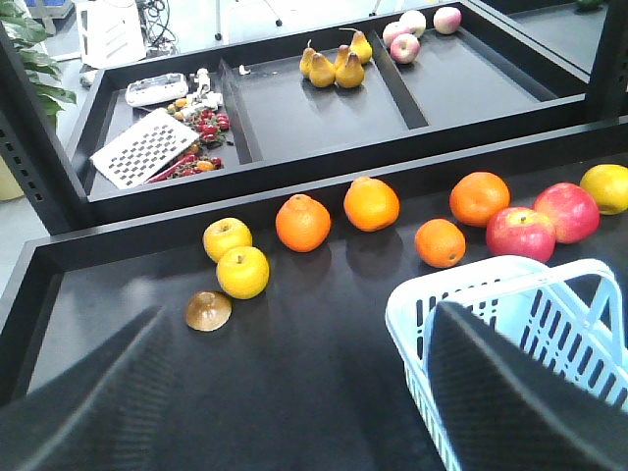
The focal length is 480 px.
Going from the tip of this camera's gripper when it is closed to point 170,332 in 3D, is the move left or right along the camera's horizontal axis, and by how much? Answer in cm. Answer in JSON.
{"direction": "left", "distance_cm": 3.0}

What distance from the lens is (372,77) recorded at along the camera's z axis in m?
1.322

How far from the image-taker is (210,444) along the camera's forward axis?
58.6 cm

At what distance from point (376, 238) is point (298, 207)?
148 mm

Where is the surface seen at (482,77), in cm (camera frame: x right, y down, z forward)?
(45.1, -35.2, 123.8)

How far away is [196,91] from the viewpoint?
130.4cm

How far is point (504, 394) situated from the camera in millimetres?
81

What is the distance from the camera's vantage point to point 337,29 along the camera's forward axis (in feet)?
4.698

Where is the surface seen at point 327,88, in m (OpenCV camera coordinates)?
(0.063, -0.341, 1.300)

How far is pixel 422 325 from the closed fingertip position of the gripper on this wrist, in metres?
0.501

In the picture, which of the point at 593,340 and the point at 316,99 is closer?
the point at 593,340

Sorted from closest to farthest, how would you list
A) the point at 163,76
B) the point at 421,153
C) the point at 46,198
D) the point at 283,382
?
the point at 283,382 → the point at 46,198 → the point at 421,153 → the point at 163,76

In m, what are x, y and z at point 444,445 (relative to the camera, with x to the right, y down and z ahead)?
(0.146, 0.239, 0.512)

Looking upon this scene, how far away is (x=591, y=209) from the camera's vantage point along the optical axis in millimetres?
715

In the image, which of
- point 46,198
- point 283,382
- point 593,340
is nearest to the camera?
point 593,340

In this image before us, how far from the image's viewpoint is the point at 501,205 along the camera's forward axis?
769 mm

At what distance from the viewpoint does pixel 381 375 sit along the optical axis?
63.1 cm

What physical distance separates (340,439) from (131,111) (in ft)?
3.490

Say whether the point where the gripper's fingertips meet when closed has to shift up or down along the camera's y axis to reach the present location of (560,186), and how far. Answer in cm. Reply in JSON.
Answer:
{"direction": "up", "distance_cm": 7.4}

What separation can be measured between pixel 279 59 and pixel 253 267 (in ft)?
3.096

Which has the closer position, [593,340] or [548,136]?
[593,340]

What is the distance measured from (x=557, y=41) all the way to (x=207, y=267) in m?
1.138

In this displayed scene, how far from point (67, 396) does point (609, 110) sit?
1.040 meters

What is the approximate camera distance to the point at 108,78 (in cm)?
141.6

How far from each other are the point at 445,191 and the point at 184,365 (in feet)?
1.793

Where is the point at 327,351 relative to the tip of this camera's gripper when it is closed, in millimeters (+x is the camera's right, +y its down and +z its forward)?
(32, 155, 547)

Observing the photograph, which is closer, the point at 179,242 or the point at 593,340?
the point at 593,340
